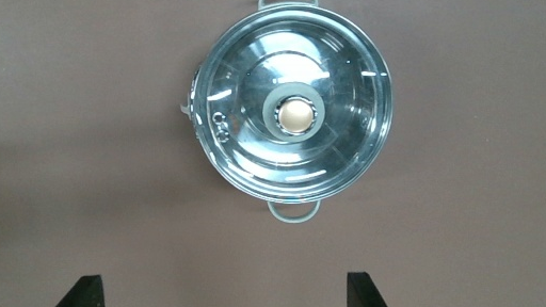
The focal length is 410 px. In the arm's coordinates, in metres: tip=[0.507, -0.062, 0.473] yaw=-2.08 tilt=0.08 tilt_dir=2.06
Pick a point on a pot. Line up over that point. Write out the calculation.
Pot: pixel (289, 107)
Going straight down, the gripper lands at: (254, 120)
Gap right in the picture: about 0.042 m
Gap up in the picture: about 0.032 m
Picture right, in the arm's axes = (cos(yaw), sin(yaw)) = (cos(-2.08), sin(-2.08)) = (-0.487, -0.873)
Picture up, in the arm's axes = (-sin(yaw), cos(yaw)) = (0.873, -0.487)
Move = gap right * picture right + gap up * picture up = 0.042 * (-0.487, -0.873) + 0.032 * (0.873, -0.487) = (0.007, -0.052) m
New position = tip + move = (0.507, -0.062) + (0.007, -0.052) = (0.514, -0.114) m
Distance to move = sqrt(0.007^2 + (-0.052)^2) = 0.052 m
Lined up to begin with (within 0.02 m)? 0.052 >= 0.02, so no
